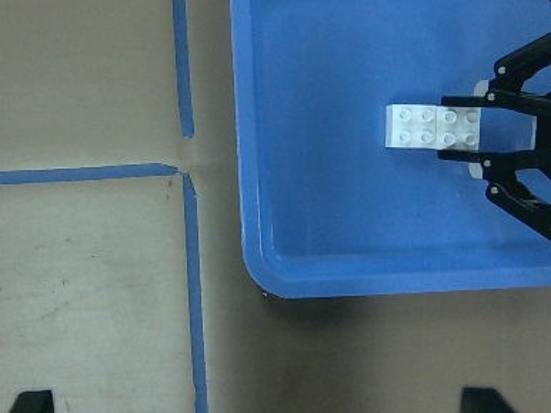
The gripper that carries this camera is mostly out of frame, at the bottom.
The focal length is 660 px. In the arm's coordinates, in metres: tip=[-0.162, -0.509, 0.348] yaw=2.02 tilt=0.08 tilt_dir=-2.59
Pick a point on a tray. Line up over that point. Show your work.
Tray: at (356, 20)
Where the gripper would land: (229, 219)
Offset right in the picture ~ 0.098 m
Offset up in the picture ~ 0.154 m
Picture right, in the arm's axes = (cos(yaw), sin(yaw)) = (cos(2.02), sin(2.02)) = (-0.434, 0.901)
Picture up, in the arm's axes = (-sin(yaw), cos(yaw)) = (-0.901, -0.434)
Move = offset right * picture right + offset up * picture up = 0.098 * (-0.434, 0.901) + 0.154 * (-0.901, -0.434) = (-0.181, 0.021) m
New position = tip + move = (-0.162, -0.509) + (-0.181, 0.021) = (-0.343, -0.488) m
Length of the move = sqrt((-0.181)**2 + 0.021**2) = 0.182 m
Lined up before moving (within 0.02 m)? 0.182 >= 0.02, so no
